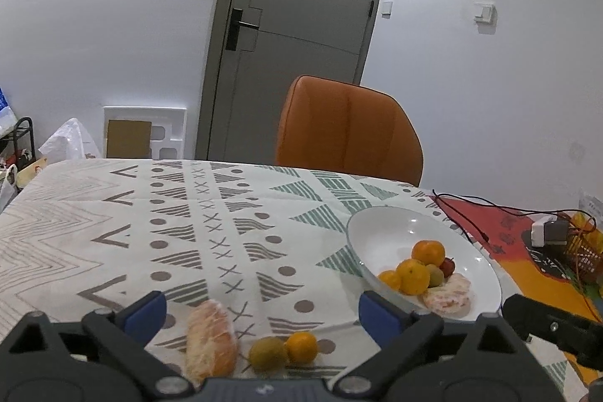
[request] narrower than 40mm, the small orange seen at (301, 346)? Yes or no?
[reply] yes
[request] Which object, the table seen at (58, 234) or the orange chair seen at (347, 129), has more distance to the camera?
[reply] The orange chair is the more distant one.
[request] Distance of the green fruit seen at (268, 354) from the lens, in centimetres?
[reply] Approximately 20.4cm.
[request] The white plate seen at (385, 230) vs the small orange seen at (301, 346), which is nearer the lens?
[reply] The small orange, I think.
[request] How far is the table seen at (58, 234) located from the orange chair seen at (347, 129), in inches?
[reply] That's roughly 29.6in.
